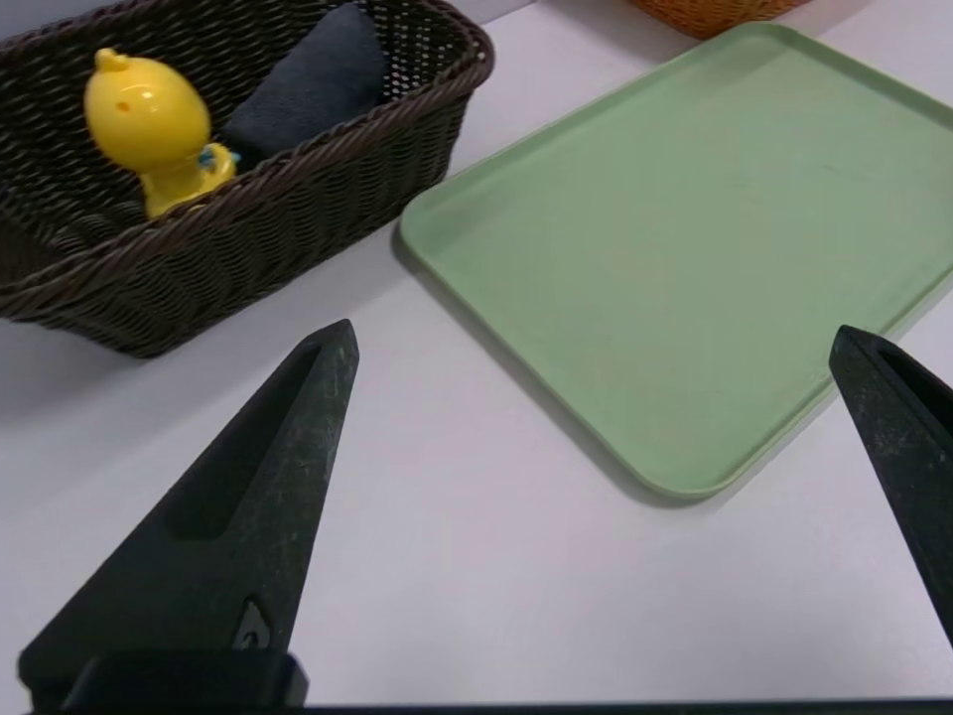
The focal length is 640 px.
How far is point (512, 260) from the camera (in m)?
0.40
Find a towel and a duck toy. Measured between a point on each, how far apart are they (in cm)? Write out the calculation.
Towel: pixel (317, 90), depth: about 39.3 cm
Duck toy: pixel (145, 107), depth: about 30.1 cm
Difference in the image plane: about 6.7 cm
Depth difference = 39.3 - 30.1 = 9.2 cm
Distance = sqrt(difference in the image plane^2 + depth difference^2) = sqrt(6.7^2 + 9.2^2) = 11.4 cm
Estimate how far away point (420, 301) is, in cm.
38.7
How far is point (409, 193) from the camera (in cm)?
41.6
